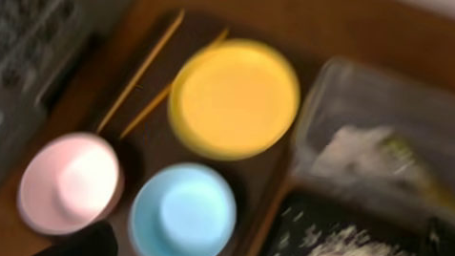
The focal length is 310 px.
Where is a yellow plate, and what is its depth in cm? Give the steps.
Pixel: (234, 96)
Edges: (170, 99), (299, 99)
Size in pixels = 299 − 170 = 129 px
True size ≈ 19.0 cm
Depth = focal length × true size / size in pixels = 310 × 19.0 / 129 = 45.7 cm
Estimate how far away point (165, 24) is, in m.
0.523
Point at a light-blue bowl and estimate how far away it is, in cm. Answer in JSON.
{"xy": [183, 208], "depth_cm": 40.3}
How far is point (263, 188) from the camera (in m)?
0.419
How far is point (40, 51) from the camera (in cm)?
42.1
